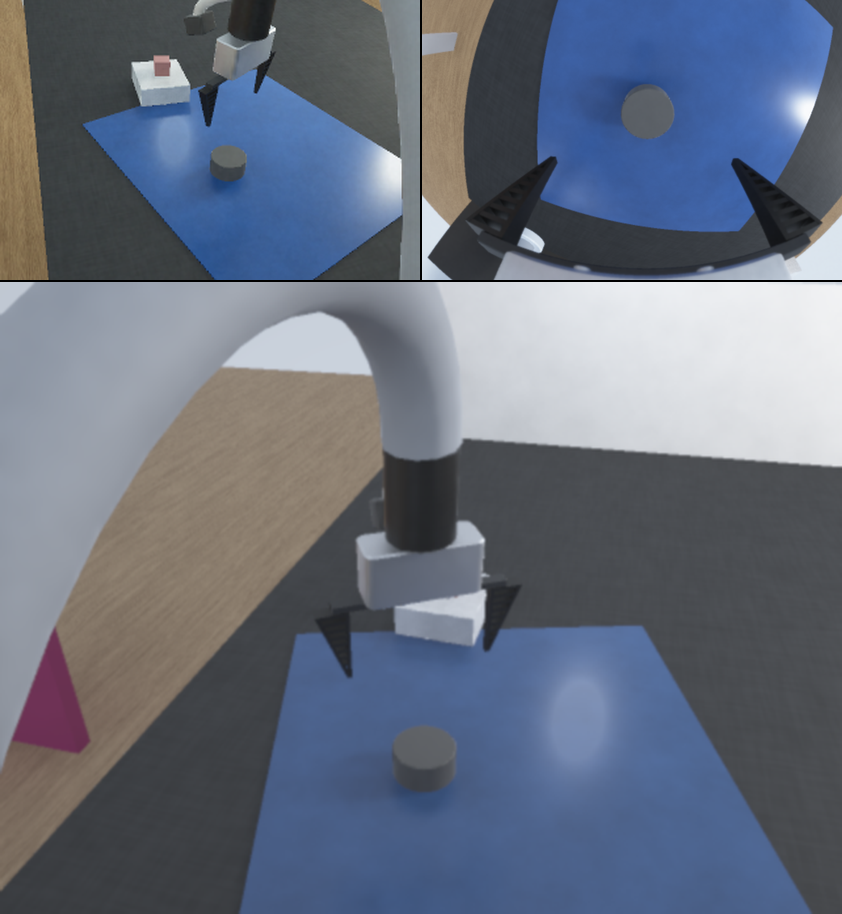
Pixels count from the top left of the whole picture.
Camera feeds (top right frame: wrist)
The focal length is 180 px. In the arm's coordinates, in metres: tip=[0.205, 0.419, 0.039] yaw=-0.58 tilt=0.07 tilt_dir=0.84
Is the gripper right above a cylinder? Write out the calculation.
Cylinder: pixel (647, 112)
Going straight down, the gripper lands at: (643, 114)
Error right in the picture ≈ 0.003 m
Error up in the picture ≈ 0.002 m
Picture right, in the arm's axes = (cos(yaw), sin(yaw)) = (cos(-0.58), sin(-0.58)) = (0.836, -0.548)
Picture up, in the arm's axes = (-sin(yaw), cos(yaw)) = (0.548, 0.836)
Move = error right × picture right + error up × picture up = 0.003 × (0.836, -0.548) + 0.002 × (0.548, 0.836) = (0.004, 0.000) m
Goal = tip + move = (0.205, 0.419) + (0.004, 0.000) = (0.209, 0.419) m
Distance to move = √(0.004² + 0.000²) = 0.004 m
Lined up (within 0.02 m)? 0.004 < 0.02, so yes
